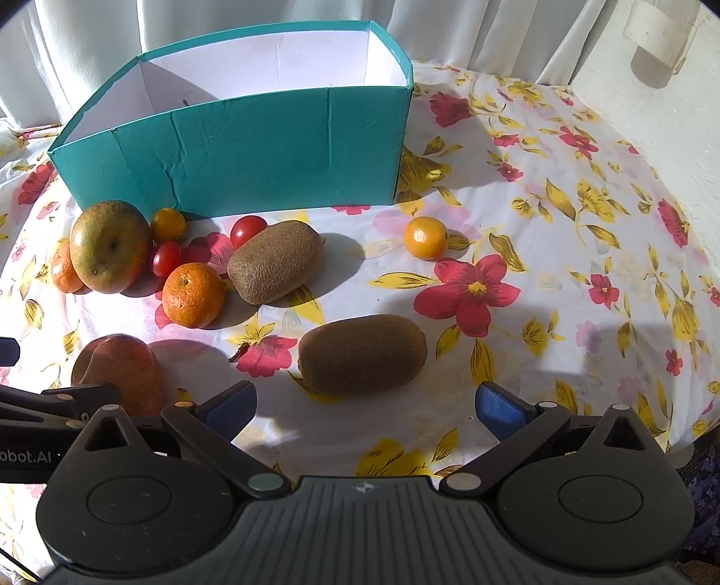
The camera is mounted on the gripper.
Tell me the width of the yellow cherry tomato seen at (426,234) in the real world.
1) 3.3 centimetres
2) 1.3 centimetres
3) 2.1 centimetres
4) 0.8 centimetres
1

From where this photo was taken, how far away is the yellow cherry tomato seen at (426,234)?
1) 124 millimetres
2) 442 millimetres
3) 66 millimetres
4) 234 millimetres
4

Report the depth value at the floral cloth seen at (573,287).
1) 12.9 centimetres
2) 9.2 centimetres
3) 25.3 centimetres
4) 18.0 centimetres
3

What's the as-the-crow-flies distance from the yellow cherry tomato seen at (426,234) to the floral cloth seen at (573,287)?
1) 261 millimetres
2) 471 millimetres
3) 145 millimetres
3

